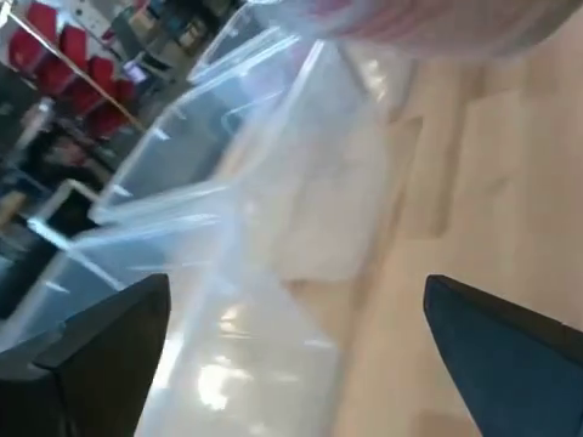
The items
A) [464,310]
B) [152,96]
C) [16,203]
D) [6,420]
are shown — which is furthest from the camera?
[152,96]

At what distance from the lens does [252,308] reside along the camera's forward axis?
0.386 meters

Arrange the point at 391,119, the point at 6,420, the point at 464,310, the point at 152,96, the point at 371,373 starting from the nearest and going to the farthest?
the point at 6,420 < the point at 464,310 < the point at 371,373 < the point at 391,119 < the point at 152,96

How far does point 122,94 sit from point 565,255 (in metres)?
4.226

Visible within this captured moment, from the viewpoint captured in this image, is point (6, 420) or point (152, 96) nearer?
point (6, 420)

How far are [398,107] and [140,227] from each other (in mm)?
311

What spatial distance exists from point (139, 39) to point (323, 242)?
13.203ft

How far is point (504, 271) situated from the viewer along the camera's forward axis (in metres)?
0.262

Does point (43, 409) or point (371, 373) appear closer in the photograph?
point (43, 409)

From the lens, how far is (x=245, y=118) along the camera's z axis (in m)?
0.470

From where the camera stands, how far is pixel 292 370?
310 millimetres

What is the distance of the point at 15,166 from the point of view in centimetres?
283.8

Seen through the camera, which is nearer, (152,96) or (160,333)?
(160,333)

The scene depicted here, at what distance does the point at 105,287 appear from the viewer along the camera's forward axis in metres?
0.390

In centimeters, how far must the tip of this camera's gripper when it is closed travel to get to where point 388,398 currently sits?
18.2

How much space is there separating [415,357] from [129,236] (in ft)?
0.750

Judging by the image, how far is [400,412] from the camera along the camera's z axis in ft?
0.802

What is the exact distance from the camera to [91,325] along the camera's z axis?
0.071 meters

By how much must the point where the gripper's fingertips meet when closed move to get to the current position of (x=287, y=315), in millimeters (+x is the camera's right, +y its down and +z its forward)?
(-7, 67, 243)

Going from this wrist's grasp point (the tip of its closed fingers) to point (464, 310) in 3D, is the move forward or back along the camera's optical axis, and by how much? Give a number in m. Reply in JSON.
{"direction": "back", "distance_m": 0.019}

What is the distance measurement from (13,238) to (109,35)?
2346 millimetres

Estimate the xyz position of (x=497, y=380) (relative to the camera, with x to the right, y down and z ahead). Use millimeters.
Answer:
(41, 33, 81)

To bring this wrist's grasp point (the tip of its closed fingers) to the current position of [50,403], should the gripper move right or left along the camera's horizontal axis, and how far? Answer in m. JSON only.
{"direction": "left", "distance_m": 0.037}

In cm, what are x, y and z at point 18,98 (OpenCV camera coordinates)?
(-212.3, -93.3, 289.4)

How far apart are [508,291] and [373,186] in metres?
0.169

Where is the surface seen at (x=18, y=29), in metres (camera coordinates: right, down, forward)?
(-2.371, -1.644, 3.233)

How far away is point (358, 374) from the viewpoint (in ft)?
0.905
